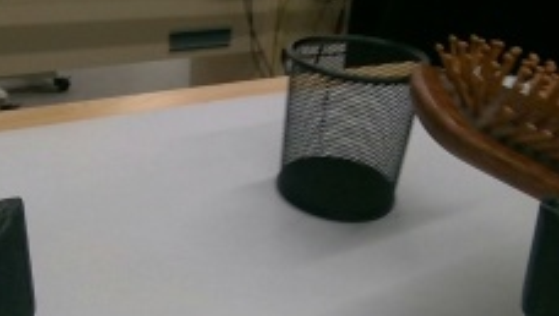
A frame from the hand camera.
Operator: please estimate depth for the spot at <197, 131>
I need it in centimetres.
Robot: 45.1
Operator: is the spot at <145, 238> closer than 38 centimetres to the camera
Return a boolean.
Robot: True
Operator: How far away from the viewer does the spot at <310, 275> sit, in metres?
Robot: 0.295
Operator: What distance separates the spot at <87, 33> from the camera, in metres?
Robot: 1.449
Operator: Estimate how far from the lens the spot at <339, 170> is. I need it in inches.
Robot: 13.2
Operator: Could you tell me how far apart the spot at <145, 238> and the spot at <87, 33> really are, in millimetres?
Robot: 1294
